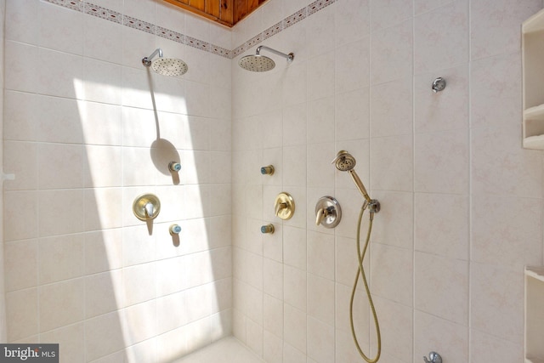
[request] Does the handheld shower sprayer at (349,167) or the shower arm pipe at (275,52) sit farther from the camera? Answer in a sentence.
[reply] Of the handheld shower sprayer at (349,167) and the shower arm pipe at (275,52), the one with the larger depth is the shower arm pipe.
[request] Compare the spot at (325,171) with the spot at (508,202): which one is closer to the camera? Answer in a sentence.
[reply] Weighing the spot at (325,171) against the spot at (508,202) for camera distance, the nearer is the spot at (508,202).
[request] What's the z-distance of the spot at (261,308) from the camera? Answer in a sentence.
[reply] The spot at (261,308) has a depth from the camera of 155.6 cm.
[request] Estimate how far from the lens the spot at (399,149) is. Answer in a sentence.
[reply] Relative to the camera, the spot at (399,149) sits at a depth of 103.8 cm.
